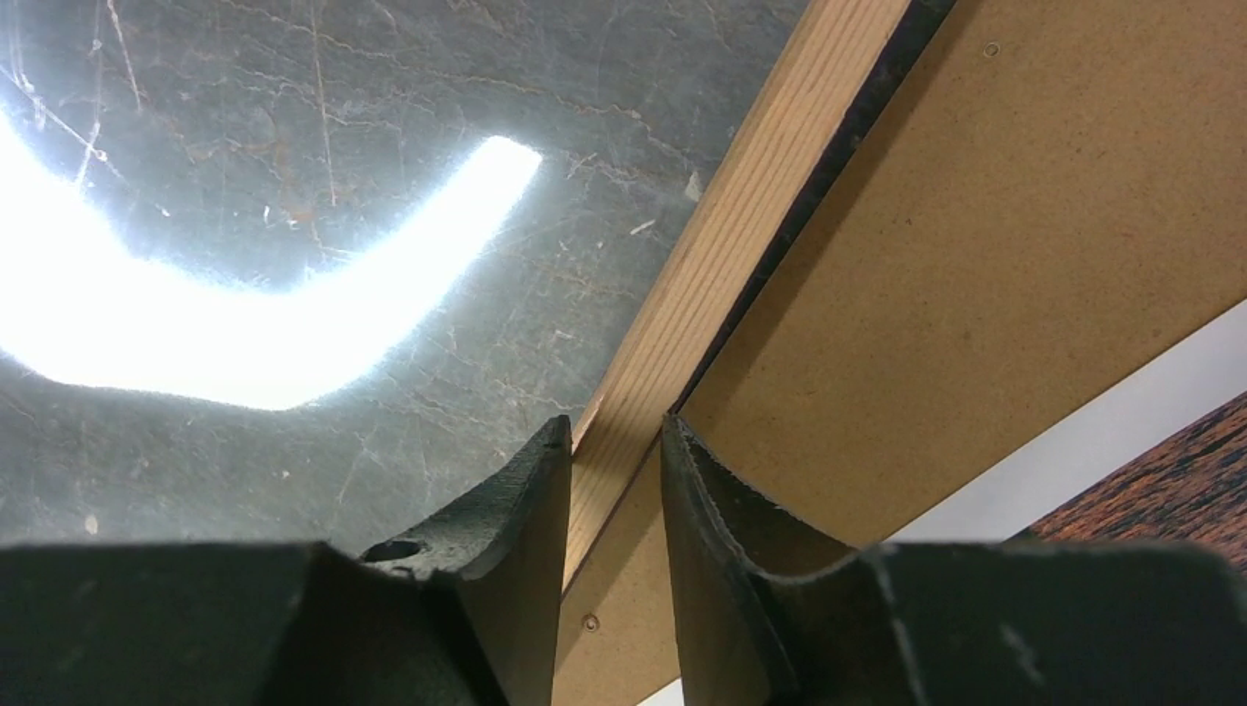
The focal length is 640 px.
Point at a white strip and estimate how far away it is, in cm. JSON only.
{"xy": [1193, 378], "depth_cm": 13.8}
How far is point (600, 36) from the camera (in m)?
0.175
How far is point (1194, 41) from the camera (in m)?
0.135
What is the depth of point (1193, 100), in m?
0.135
